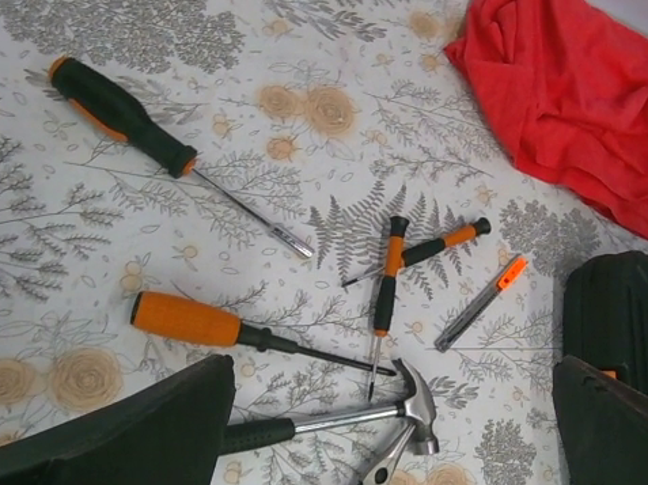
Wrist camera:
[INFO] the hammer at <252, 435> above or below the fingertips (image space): below
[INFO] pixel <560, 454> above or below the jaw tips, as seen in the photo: below
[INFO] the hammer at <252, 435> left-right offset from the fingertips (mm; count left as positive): +93
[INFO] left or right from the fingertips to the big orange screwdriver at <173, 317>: left
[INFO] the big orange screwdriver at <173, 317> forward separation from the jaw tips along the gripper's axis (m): 0.12
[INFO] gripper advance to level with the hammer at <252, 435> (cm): 7
